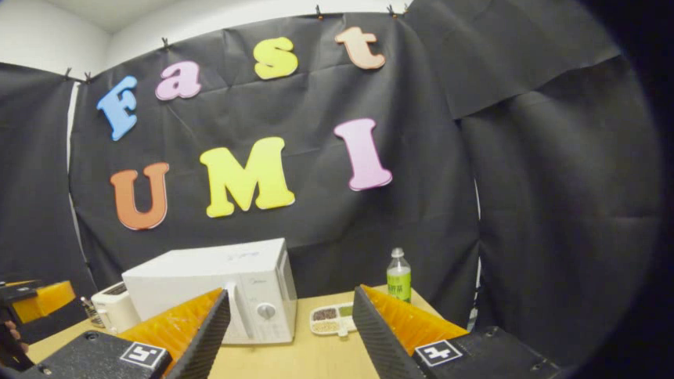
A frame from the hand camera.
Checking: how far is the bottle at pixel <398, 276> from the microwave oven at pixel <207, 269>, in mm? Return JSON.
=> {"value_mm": 445}
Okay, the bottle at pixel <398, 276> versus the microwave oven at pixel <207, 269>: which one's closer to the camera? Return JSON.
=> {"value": "microwave oven"}
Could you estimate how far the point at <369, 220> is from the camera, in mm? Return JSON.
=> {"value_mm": 892}
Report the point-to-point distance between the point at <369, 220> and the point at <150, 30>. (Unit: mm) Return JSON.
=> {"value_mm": 1911}
